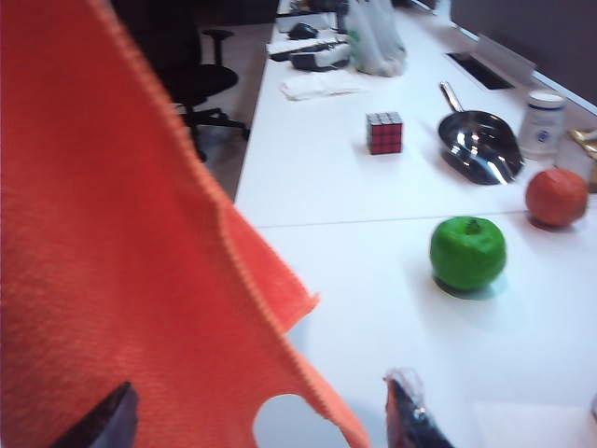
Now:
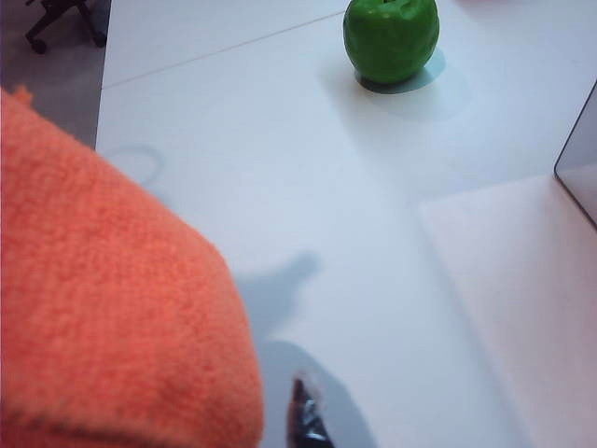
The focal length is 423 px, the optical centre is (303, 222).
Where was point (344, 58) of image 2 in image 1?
[425, 257]
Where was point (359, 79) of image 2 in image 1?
[434, 278]
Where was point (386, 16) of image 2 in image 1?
[466, 244]
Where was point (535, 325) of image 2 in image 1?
out of view
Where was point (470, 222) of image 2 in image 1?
[516, 433]
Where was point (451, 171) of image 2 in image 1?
[505, 381]
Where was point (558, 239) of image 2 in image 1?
out of view
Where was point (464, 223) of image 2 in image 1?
[510, 432]
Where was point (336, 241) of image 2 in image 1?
hidden
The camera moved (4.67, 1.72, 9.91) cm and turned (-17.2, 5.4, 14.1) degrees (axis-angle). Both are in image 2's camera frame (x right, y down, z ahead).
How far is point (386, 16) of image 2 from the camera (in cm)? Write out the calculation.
Match in image 1: (466, 244)
Lens distortion: small
Corrected for the turn = (466, 244) rotated by (17.2, -5.4, -14.1) degrees = (412, 81)
Disparity in y = 81 - 16 = 65 px
Pixels from centre = 81 - 222 = -141 px
Depth = (focal length * move down - pixels from centre * move ahead) / disparity = (423 * 1.72 - (-141) * 9.91) / 65 = (727.56 - (-1397.31)) / 65 = 2124.87 / 65 = 32.7 cm
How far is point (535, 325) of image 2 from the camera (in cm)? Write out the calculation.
Match in image 1: out of view, so can't triangulate
Depth by eye: about 23.8 cm
